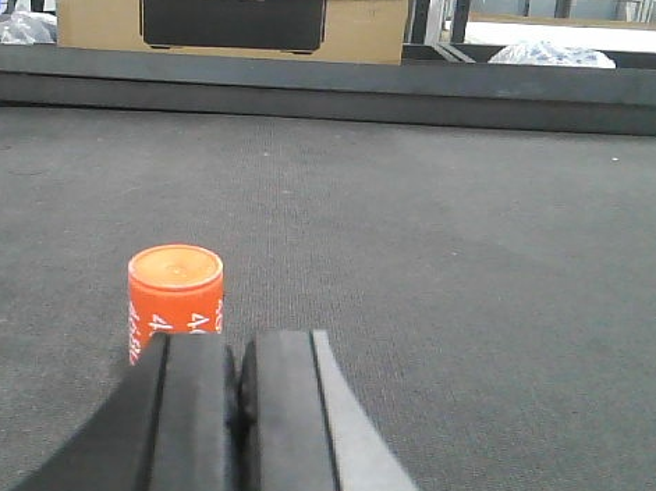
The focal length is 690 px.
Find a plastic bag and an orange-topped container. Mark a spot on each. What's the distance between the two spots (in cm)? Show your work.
Plastic bag: pixel (525, 52), depth ≈ 161.1 cm
Orange-topped container: pixel (176, 280), depth ≈ 32.1 cm
Offset across the image ≈ 78.7 cm
Depth offset = 161.1 - 32.1 = 129.0 cm
Distance = sqrt(offset across the image^2 + depth offset^2) = sqrt(78.7^2 + 129.0^2) = 151.1 cm
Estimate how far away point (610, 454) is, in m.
0.339
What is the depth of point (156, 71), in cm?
91.4
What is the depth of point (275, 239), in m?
0.558
